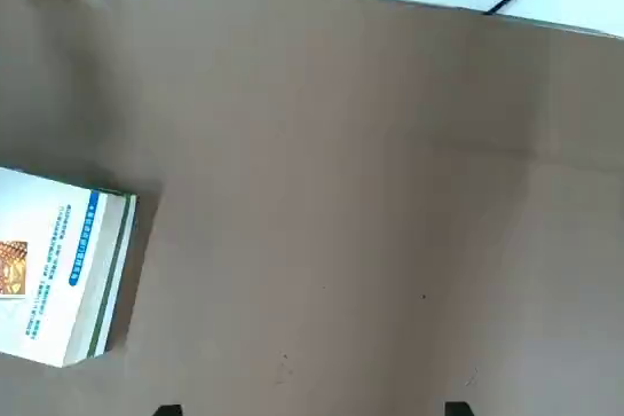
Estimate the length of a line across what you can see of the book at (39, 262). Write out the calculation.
Real size ≈ 16.7 cm
Opposite edges: (19, 356), (57, 181)
Apparent size = √((57 − 19)² + (356 − 181)²) = 179 px
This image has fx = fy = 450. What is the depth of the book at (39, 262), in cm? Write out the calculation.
Distance from the camera = focal length × real size / apparent size = 450 × 16.7 / 179 = 42.0 cm
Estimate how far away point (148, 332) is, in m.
0.46
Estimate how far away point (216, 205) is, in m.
0.46
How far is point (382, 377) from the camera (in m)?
0.45
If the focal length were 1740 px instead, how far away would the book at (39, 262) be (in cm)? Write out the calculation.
Distance from the camera = focal length × real size / apparent size = 1740 × 16.7 / 179 = 162.3 cm
